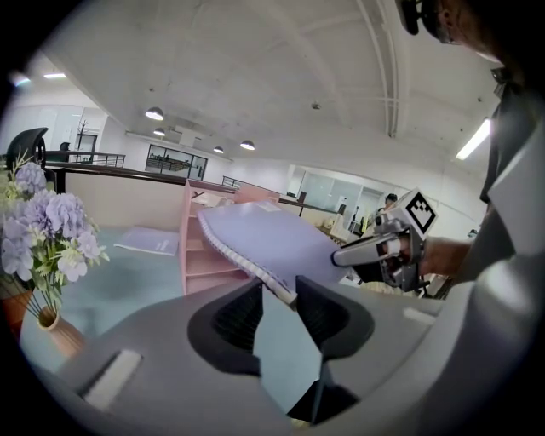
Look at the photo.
<question>What is the Euclidean distance between pixel (272,129) and pixel (285,127), in feet?</question>
<answer>1.9 feet.</answer>
<question>What is the depth value of pixel (252,197), in feet?</question>
<answer>1.6 feet.</answer>
<question>Would pixel (261,98) be farther from the viewpoint than pixel (272,129)? True or false?</question>
<answer>False.</answer>
<question>Compared with pixel (171,295), is pixel (306,211) closer to the camera? True or false?</question>
<answer>False.</answer>
<question>Compare pixel (303,315) with pixel (285,127): which one is closer to the camera?</question>
<answer>Pixel (303,315).</answer>
<question>Can you measure pixel (171,295) to pixel (252,197), in feet?</question>
<answer>1.4 feet.</answer>
